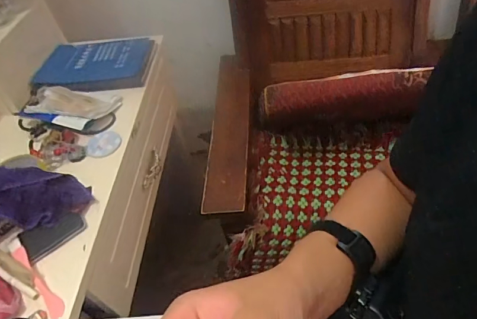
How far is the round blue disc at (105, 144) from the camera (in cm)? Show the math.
Endpoints: (85, 151), (122, 138)
Actual size ≈ 7.1 cm
Size in the image = √((122 − 85)² + (151 − 138)²) = 39 px
Focal length ≈ 350 px
Depth = focal length × actual size / size in the image = 350 × 7.1 / 39 = 63.7 cm
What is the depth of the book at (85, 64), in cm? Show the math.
Endpoints: (35, 72), (149, 62)
Actual size ≈ 25.9 cm
Size in the image = √((149 − 35)² + (72 − 62)²) = 114 px
Depth = focal length × actual size / size in the image = 350 × 25.9 / 114 = 79.5 cm
